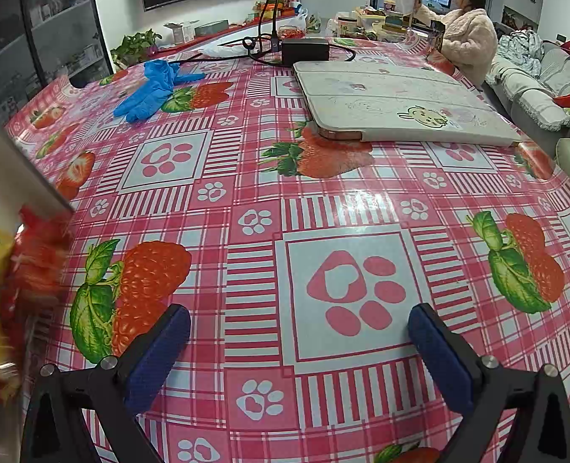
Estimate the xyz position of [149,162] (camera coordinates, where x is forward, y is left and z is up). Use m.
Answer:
(0.188, 0.112, 0.057)

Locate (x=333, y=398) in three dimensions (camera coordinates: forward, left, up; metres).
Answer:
(0.089, -0.019, -0.068)

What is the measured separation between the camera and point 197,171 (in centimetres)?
17.4

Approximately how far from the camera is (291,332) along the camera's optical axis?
0.107 metres

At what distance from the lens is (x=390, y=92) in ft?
0.741

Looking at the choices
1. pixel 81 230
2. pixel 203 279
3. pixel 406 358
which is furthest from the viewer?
pixel 81 230

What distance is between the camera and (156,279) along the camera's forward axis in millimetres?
125

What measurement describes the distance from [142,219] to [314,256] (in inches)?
4.40

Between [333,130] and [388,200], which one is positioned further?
[333,130]

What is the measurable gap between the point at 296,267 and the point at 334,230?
0.099 ft

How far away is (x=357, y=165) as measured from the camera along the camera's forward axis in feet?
0.560

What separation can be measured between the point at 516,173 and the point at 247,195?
24.5 centimetres

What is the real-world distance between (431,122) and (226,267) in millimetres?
207

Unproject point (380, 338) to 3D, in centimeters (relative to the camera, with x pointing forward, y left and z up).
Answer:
(10.2, -4.2, -4.8)

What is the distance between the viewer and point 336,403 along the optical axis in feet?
0.287

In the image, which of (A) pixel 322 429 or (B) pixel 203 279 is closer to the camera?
(A) pixel 322 429

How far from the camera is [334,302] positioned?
11.4 cm

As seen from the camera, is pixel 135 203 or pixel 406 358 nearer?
pixel 406 358

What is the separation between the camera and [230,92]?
0.256m

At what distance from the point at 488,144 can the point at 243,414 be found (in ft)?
0.970

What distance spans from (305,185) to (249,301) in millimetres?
80

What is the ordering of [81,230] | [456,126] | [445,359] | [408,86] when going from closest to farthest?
1. [445,359]
2. [81,230]
3. [456,126]
4. [408,86]

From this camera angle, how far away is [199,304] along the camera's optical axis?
0.116 metres
